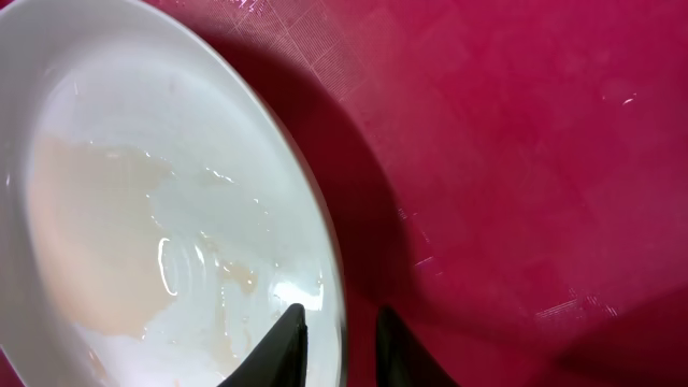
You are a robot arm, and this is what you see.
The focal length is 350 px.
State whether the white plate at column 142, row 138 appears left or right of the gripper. left
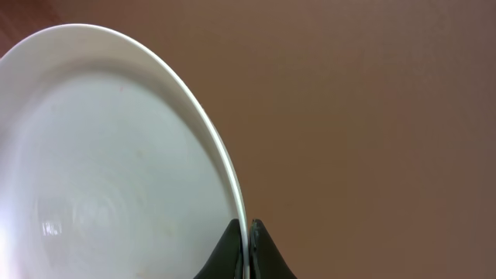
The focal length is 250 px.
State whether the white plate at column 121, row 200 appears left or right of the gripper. left
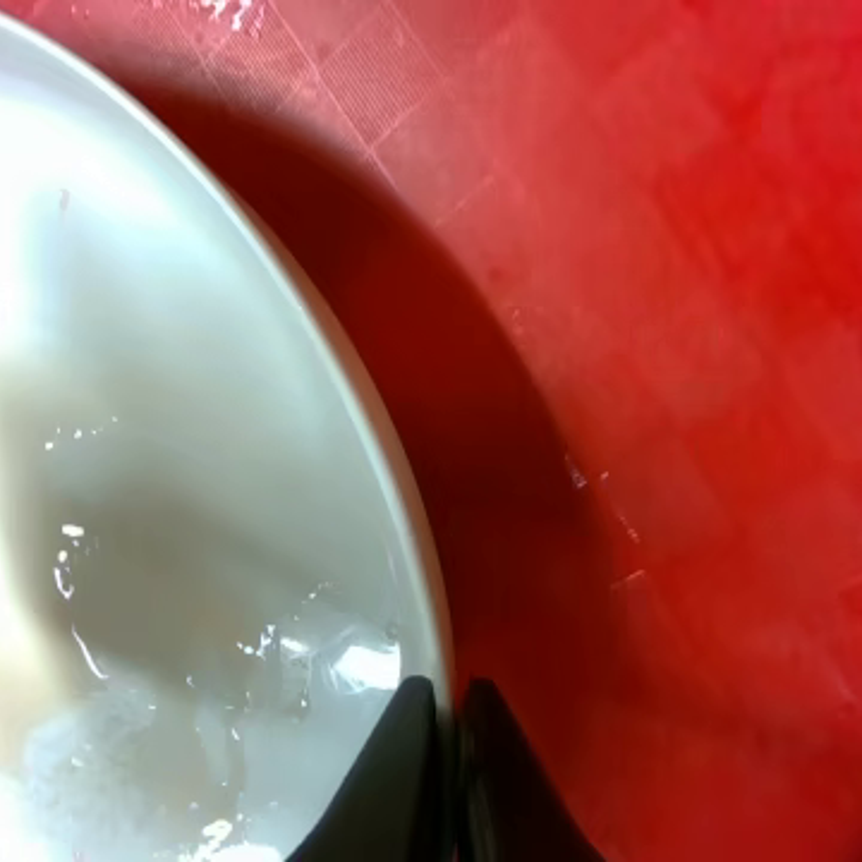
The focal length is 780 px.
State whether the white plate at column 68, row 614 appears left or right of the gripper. left
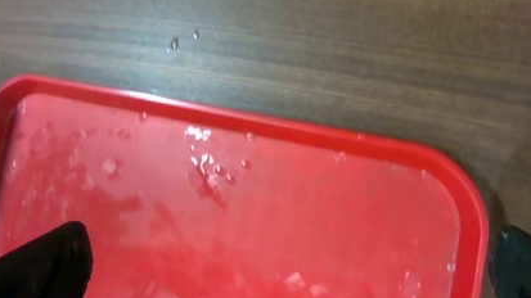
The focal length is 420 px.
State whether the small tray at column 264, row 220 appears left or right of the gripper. left
